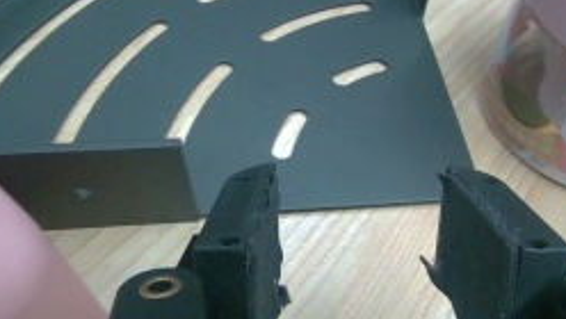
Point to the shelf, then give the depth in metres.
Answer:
(379,90), 0.205 metres

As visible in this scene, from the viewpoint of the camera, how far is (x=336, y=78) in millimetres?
211

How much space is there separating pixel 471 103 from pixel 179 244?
0.426 ft

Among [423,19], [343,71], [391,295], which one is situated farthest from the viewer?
[423,19]

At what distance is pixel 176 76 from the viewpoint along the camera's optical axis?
21.0 centimetres

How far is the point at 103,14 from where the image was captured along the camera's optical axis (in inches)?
9.19

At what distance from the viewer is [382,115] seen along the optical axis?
7.75 inches

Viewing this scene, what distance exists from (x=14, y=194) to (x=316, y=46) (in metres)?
0.131

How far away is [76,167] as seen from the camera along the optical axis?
0.144 m

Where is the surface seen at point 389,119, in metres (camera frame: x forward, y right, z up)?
(0.195, 0.042, 0.016)

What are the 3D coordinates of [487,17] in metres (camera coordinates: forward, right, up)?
(0.238, 0.099, 0.069)

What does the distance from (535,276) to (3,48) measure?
0.225 metres

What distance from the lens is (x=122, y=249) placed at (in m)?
0.163

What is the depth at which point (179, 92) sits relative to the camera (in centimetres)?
20.5

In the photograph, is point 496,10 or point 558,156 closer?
point 558,156

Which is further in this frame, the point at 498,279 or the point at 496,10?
the point at 496,10

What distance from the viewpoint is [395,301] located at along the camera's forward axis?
151 mm

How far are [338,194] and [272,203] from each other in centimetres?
7.8
